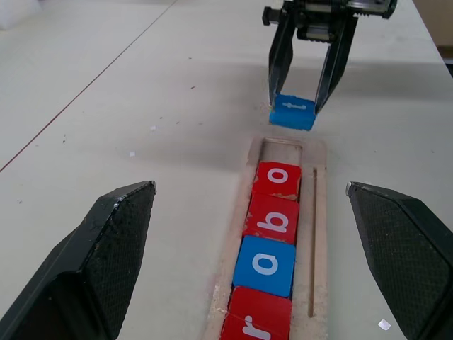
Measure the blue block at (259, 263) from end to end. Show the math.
Real span ≈ 3.1 cm
Edge pixels: (237, 259), (292, 271)
Span in the image = √((292 - 237)² + (271 - 259)²) = 56 px
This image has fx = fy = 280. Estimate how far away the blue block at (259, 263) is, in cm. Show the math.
Distance = focal length × real span / span in the image = 280 × 3.1 / 56 = 15.5 cm
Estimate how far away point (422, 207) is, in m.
0.073
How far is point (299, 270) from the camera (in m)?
0.157
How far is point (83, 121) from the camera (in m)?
0.252
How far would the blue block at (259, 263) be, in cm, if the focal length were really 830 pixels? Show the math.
Distance = focal length × real span / span in the image = 830 × 3.1 / 56 = 45.9 cm
